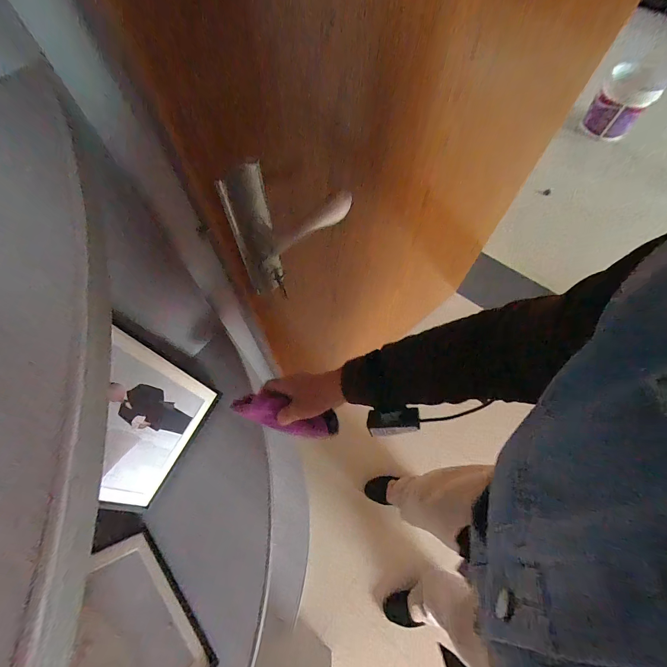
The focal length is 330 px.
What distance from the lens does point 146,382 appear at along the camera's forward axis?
44.4cm

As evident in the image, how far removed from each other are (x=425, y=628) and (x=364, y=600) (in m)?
0.189

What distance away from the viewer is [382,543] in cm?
108.3

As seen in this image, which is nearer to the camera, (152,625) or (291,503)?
(152,625)

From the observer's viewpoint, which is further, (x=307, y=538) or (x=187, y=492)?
(x=307, y=538)

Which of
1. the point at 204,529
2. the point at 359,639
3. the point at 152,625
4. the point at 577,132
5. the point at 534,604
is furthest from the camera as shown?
the point at 577,132

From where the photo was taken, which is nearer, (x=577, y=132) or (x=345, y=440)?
(x=345, y=440)

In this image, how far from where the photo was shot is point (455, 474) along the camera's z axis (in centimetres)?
69.6

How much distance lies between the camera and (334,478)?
112.6 centimetres

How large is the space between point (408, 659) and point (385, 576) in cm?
19.6

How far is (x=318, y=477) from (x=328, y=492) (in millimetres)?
61

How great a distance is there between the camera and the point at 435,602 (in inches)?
39.87

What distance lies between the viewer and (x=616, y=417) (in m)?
0.173

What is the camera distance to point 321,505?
43.23 inches

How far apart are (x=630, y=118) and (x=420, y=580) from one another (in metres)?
2.514

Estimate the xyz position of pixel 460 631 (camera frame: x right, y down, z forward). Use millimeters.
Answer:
(266, 626, 685)

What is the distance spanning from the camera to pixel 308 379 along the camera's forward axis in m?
0.463

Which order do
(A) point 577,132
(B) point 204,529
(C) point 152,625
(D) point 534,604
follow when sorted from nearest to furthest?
(D) point 534,604 → (C) point 152,625 → (B) point 204,529 → (A) point 577,132

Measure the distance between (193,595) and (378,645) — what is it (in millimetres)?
781

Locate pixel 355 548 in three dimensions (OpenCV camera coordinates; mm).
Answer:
(73, 704, 1068)

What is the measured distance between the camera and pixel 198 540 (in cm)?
50.3

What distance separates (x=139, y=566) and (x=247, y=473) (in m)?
0.184

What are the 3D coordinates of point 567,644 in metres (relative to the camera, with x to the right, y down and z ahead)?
(0.115, 0.152, 0.160)
